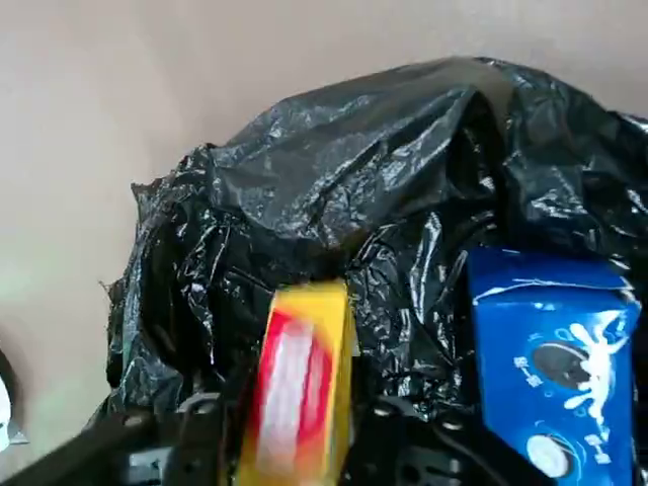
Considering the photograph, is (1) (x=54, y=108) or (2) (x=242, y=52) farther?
(1) (x=54, y=108)

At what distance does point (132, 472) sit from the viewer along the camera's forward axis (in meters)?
0.10

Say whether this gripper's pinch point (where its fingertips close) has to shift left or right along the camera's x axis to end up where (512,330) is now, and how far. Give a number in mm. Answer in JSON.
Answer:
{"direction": "right", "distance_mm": 79}

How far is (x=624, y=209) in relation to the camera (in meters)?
0.15

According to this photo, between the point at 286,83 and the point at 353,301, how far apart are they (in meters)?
0.13

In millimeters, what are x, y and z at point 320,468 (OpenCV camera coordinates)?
(-2, 65, 116)

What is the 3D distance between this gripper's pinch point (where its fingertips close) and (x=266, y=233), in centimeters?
6.6

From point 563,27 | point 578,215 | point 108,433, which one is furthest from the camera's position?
point 563,27

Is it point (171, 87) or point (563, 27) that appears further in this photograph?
point (171, 87)

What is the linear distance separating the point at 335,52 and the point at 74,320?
0.31m

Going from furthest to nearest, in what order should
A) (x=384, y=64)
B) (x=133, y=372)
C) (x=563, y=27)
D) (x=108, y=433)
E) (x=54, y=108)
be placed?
(x=54, y=108) > (x=133, y=372) > (x=384, y=64) > (x=563, y=27) > (x=108, y=433)

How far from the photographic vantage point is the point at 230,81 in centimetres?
21.7

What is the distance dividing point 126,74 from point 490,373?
0.26m

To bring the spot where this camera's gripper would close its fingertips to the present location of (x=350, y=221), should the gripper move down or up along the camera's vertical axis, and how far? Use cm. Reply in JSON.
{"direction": "up", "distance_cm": 6.1}

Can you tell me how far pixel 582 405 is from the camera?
0.484ft

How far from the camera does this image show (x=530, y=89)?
0.13 metres

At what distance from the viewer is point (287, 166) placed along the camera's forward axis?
0.17 metres

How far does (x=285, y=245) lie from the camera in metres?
0.18

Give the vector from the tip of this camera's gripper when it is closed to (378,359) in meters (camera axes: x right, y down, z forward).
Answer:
(0.040, 0.018, 0.085)

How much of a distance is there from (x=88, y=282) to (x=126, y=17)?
0.651 feet

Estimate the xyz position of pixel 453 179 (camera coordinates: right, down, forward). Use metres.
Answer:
(0.046, -0.025, 0.142)

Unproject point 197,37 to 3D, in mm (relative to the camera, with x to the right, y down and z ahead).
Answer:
(-70, -116, 214)

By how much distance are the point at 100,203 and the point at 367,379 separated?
0.24m

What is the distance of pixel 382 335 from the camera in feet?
0.77

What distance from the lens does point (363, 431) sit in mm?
97

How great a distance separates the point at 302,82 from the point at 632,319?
0.577 ft
